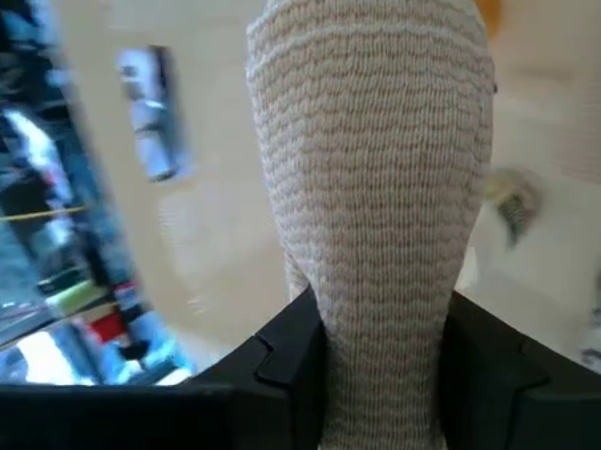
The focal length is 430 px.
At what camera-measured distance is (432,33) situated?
76 mm

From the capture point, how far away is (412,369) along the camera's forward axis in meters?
0.083

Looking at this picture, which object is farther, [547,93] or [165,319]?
[165,319]

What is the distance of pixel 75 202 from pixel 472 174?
6.034 feet

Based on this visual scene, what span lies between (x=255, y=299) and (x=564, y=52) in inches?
9.76

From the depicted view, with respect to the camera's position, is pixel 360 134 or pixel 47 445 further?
pixel 360 134

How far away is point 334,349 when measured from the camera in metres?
0.085

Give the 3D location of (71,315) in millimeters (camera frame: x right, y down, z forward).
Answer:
(-1064, 422, 2059)

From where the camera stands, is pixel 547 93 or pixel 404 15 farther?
pixel 547 93

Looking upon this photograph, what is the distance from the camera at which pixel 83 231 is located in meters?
1.829

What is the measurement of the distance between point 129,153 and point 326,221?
0.197 metres

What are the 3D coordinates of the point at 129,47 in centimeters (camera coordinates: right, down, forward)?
(-8.4, -8.8, 22.1)

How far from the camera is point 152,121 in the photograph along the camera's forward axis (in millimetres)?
247

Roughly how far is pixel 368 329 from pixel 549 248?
0.737 ft

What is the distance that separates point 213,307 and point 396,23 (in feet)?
0.896

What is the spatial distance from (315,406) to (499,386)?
0.035 m

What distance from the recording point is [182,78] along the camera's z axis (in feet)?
0.804

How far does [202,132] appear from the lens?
0.269 m

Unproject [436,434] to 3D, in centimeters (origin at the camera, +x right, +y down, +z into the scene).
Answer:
(2.9, 4.4, 8.7)

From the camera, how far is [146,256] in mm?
289

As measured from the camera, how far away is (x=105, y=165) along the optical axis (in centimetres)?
24.4

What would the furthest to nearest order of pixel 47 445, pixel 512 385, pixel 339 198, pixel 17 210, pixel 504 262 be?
pixel 17 210
pixel 504 262
pixel 339 198
pixel 512 385
pixel 47 445

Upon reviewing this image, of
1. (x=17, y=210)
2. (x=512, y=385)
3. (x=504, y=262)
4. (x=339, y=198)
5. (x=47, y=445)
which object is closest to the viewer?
(x=47, y=445)
